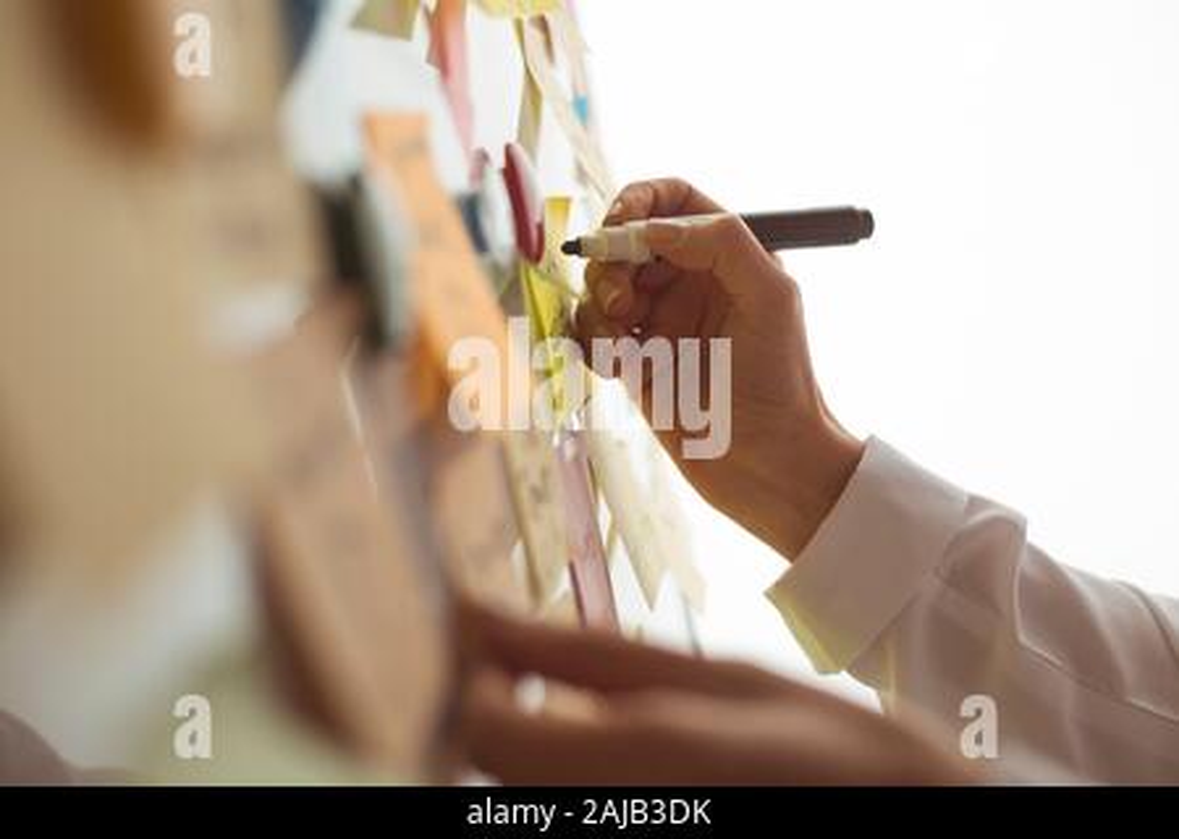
* **3D distance between the yellow sticky note located at x=551, y=305 and the shirt cuff located at x=868, y=557 (centimetres):** 15.9
* **measured depth of the yellow sticky note located at x=551, y=305 (centimetres):** 55.1
* **closer one (the shirt cuff located at x=868, y=557, the spot at pixel x=192, y=150):** spot at pixel x=192, y=150
* **depth of the spot at pixel x=368, y=373 (centimetres):** 38.9
